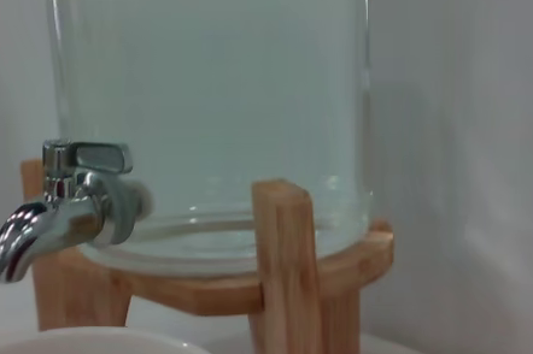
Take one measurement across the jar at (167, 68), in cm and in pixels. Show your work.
Physical span ≈ 13.8 cm
Endpoints: (56, 71), (367, 64)
Apparent span = √((367 - 56)² + (71 - 64)²) = 311 px
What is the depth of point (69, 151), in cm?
28.5
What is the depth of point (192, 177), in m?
0.31
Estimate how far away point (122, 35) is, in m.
0.30
